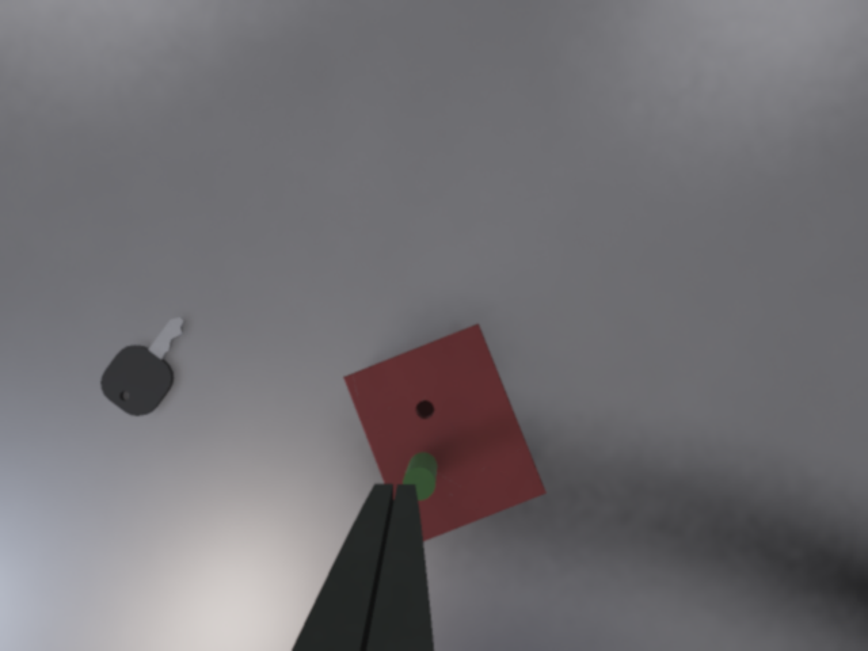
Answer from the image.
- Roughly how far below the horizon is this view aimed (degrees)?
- About 87 degrees
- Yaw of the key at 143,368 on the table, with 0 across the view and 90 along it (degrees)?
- About 54 degrees
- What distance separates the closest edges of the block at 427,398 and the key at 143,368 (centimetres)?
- About 7.7 cm
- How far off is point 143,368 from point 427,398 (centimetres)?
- About 12.8 cm
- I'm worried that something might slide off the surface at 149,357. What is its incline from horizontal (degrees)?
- About 4 degrees
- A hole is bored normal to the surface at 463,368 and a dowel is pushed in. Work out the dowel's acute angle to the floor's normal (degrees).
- About 0 degrees
